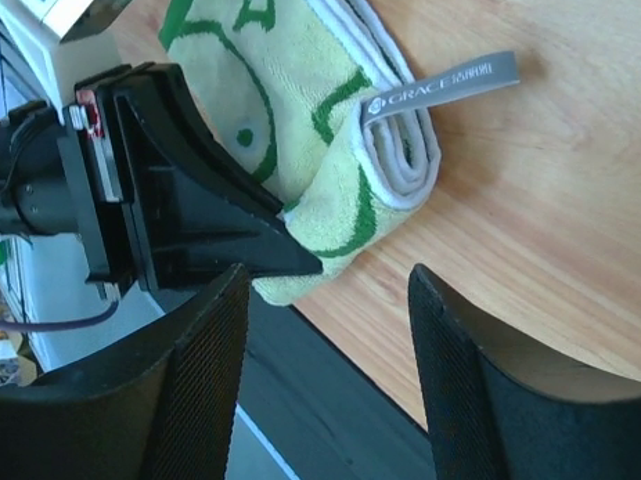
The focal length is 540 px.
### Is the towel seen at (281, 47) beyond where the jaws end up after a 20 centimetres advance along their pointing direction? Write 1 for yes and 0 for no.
0

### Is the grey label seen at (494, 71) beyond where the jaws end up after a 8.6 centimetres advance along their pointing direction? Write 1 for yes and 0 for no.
0

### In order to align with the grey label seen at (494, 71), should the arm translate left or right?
Relative to the gripper, the grey label seen at (494, 71) is on the right.

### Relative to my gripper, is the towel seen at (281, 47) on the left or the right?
In the photo, the towel seen at (281, 47) is found to the left of the gripper.

